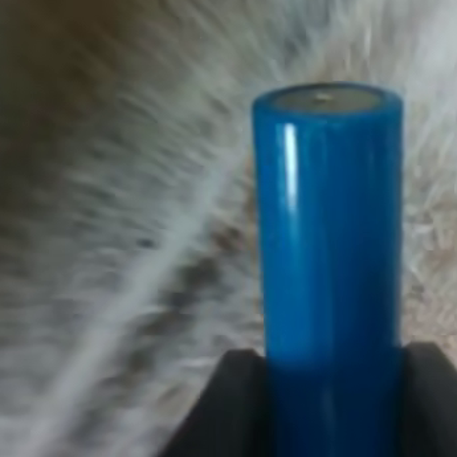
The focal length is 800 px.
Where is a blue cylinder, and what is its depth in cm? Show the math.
Location: (327, 138)
Endpoints: (262, 272), (399, 272)
Apparent span = 399 - 262 = 137 px
True span: about 1.4 cm
Distance from the camera = focal length * true span / apparent span = 800 * 1.4 / 137 = 8.2 cm
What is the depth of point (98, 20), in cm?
14.4
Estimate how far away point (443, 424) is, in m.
0.072
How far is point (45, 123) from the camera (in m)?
0.150
